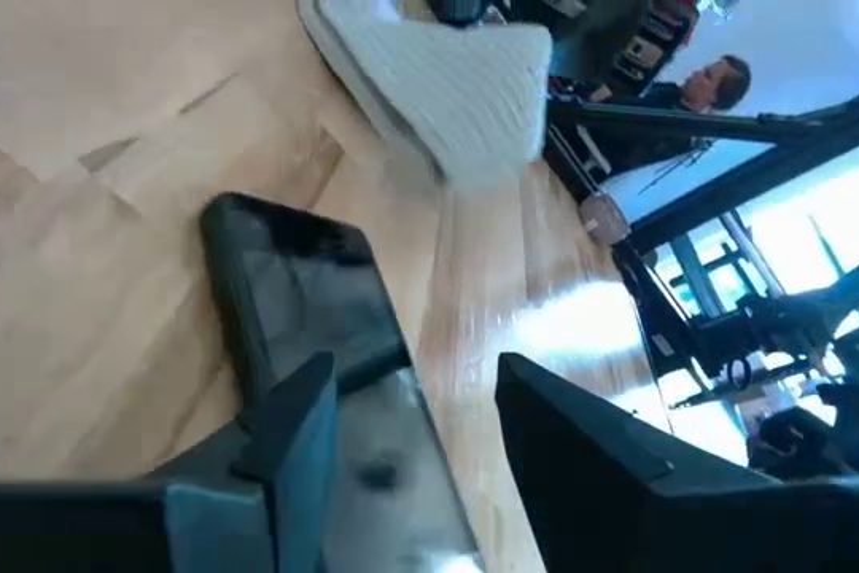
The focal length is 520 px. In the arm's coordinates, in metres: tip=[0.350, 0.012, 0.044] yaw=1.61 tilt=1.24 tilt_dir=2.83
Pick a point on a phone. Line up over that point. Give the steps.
Phone: at (298, 285)
Where the gripper would land: (287, 450)
Gap right in the image ≈ -0.008 m (as if seen from straight overhead; perspective puts the point's pixel right of the landing spot)
Gap up in the image ≈ 0.048 m
Image right, in the arm's axes = (cos(yaw), sin(yaw)) = (cos(1.61), sin(1.61)) = (-0.039, 0.999)
Image up, in the arm's axes = (-sin(yaw), cos(yaw)) = (-0.999, -0.039)
Move = gap right × image right + gap up × image up = -0.008 × (-0.039, 0.999) + 0.048 × (-0.999, -0.039) = (-0.048, -0.010) m
Goal = tip + move = (0.350, 0.012) + (-0.048, -0.010) = (0.302, 0.002) m
Distance to move = √((-0.048)² + (-0.010)²) = 0.049 m
Already lined up (within 0.02 m)? 0.049 ≥ 0.02, so no
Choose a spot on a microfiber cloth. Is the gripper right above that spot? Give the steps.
Microfiber cloth: at (446, 85)
Where the gripper would land: (287, 450)
Gap right in the image ≈ 0.045 m
Gap up in the image ≈ 0.209 m
Image right, in the arm's axes = (cos(yaw), sin(yaw)) = (cos(1.61), sin(1.61)) = (-0.039, 0.999)
Image up, in the arm's axes = (-sin(yaw), cos(yaw)) = (-0.999, -0.039)
Move = gap right × image right + gap up × image up = 0.045 × (-0.039, 0.999) + 0.209 × (-0.999, -0.039) = (-0.211, 0.037) m
Goal = tip + move = (0.350, 0.012) + (-0.211, 0.037) = (0.139, 0.049) m
Distance to move = √((-0.211)² + 0.037²) = 0.214 m
Lined up (within 0.02 m)? 0.214 ≥ 0.02, so no
